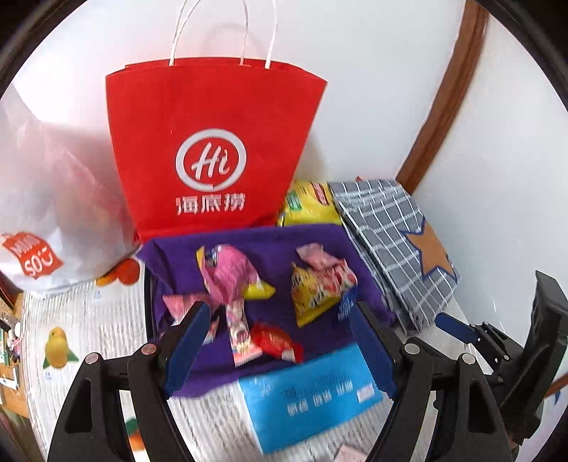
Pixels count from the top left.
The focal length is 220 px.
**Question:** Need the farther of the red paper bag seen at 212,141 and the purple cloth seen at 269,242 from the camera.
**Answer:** purple cloth

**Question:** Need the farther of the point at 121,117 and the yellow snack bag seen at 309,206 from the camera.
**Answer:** yellow snack bag seen at 309,206

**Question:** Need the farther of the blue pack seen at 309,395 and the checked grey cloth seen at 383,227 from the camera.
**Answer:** checked grey cloth

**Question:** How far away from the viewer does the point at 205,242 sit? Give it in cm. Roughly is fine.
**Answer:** 31

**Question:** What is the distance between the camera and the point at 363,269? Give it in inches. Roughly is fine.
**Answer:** 13

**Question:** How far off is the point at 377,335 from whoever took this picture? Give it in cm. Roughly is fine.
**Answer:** 8

